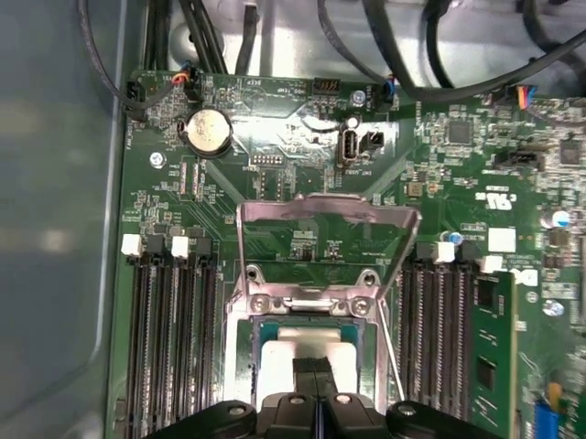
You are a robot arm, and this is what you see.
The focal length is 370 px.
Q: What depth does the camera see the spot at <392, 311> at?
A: ~6.7 in.
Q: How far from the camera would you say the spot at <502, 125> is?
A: ~7.1 in.
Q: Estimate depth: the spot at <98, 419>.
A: ~6.3 in.
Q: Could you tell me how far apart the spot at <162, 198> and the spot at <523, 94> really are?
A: ~6.8 in.
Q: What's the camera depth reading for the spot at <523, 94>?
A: ~6.4 in.
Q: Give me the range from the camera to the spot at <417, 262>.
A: ~6.6 in.
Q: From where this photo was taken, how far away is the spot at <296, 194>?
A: ~6.8 in.
